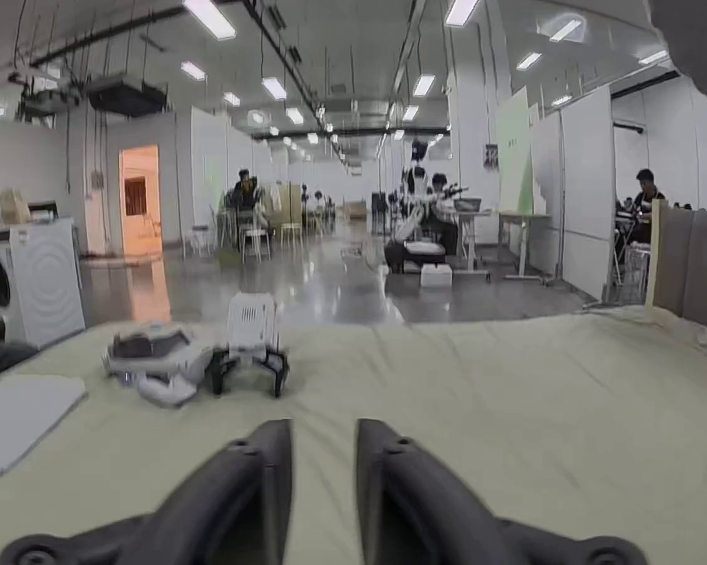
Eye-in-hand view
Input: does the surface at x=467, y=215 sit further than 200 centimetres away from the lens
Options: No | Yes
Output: Yes
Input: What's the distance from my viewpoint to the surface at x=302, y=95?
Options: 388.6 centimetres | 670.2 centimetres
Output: 670.2 centimetres
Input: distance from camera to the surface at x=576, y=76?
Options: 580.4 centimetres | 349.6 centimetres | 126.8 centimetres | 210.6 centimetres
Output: 580.4 centimetres
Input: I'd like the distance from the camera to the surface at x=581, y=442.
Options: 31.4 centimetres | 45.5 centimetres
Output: 45.5 centimetres
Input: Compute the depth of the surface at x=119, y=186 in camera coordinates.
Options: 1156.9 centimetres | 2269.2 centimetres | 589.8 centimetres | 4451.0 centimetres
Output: 589.8 centimetres
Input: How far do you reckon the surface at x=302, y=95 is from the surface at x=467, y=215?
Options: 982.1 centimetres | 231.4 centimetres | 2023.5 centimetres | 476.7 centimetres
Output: 476.7 centimetres
